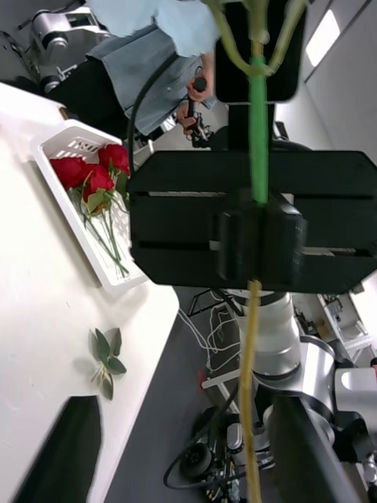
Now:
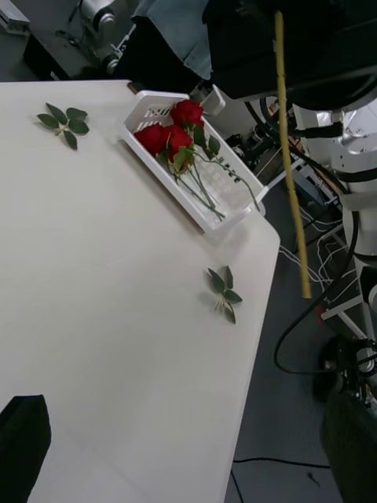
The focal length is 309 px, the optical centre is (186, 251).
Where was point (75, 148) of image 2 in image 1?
out of view
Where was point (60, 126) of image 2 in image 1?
out of view
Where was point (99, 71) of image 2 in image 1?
[35, 86]
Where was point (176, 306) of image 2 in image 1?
[43, 373]
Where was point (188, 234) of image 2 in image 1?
[82, 284]
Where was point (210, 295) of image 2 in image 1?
[90, 362]
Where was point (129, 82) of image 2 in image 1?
[62, 106]
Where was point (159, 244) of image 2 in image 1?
[43, 290]
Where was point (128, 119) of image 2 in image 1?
[47, 143]
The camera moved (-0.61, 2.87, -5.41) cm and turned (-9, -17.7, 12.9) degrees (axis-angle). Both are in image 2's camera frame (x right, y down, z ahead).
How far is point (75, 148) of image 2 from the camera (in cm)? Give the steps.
Match in image 1: out of view, so can't triangulate
Depth by eye: about 61.3 cm
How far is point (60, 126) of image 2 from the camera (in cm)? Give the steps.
Match in image 1: out of view, so can't triangulate
Depth by eye: about 62.1 cm
